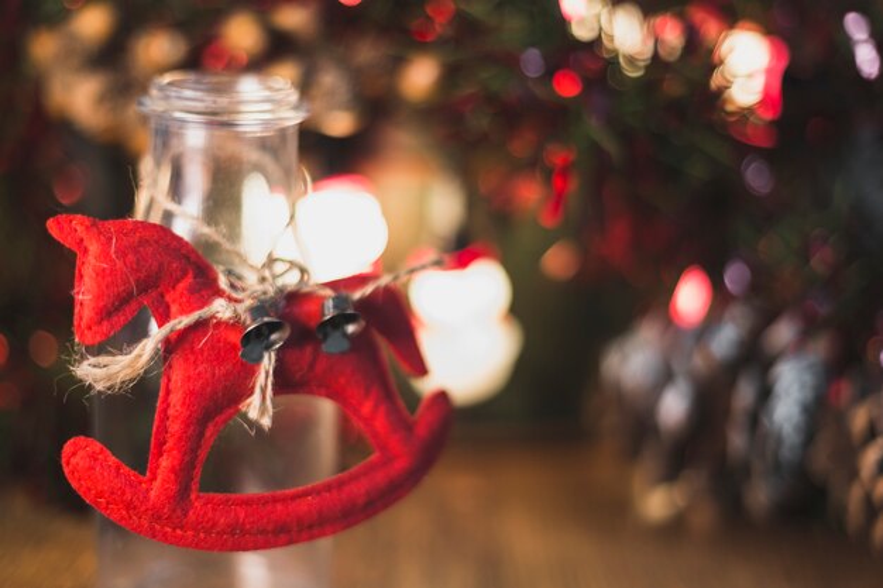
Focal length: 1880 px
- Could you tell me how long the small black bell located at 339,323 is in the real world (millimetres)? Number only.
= 15
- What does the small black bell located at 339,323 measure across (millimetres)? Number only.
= 11
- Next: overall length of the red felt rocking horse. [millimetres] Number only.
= 114
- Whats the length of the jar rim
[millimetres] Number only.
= 43
